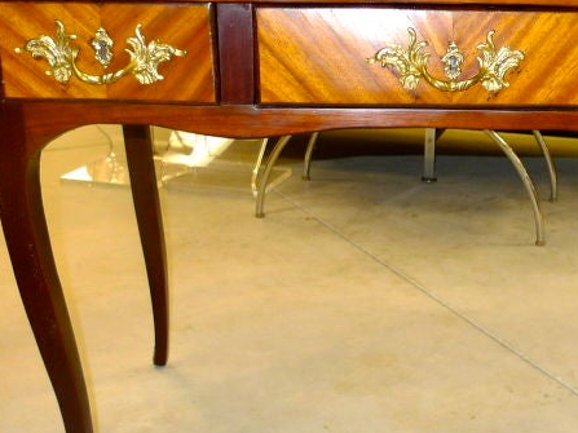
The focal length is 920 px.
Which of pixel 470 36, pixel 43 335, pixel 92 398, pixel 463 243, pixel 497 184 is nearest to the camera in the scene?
pixel 470 36

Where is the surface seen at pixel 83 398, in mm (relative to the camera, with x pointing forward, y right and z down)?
(1184, -256, 230)

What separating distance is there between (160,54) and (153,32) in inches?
0.9

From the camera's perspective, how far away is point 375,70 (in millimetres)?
977

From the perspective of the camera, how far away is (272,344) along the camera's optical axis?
1.78m

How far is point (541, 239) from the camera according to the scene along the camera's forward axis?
228 cm

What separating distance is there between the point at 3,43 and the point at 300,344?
929mm

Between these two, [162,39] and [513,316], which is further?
[513,316]

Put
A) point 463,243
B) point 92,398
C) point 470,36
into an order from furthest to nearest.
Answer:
1. point 463,243
2. point 92,398
3. point 470,36

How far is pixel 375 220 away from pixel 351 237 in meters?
0.16

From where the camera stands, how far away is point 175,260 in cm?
222

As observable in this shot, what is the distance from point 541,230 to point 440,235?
0.26 m

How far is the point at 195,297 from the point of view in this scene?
6.59 feet

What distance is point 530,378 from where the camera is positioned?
160cm

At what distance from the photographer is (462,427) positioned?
57.4 inches

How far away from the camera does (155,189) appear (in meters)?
1.57

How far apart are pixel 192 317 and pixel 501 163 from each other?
1488 mm

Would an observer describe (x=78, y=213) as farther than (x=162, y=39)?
Yes

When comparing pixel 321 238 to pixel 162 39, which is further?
pixel 321 238

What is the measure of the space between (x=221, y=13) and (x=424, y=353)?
0.93m

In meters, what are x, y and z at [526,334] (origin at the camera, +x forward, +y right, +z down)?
(1.78, 0.47, 0.23)

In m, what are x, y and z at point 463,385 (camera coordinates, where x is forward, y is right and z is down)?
(1.59, 0.31, 0.30)

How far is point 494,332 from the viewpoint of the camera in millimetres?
1793
